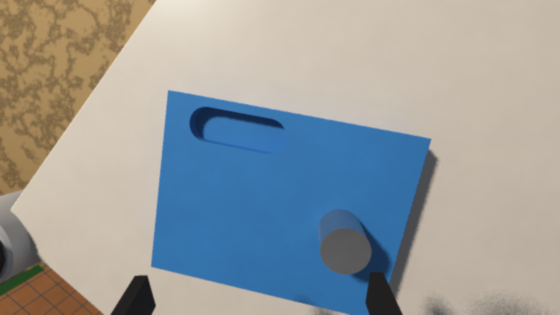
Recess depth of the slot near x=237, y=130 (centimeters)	1.1
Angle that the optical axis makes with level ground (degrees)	78
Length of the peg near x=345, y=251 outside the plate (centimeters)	3.6
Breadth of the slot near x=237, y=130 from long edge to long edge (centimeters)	2.8
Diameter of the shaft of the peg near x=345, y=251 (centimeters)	3.5
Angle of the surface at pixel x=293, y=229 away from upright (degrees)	90
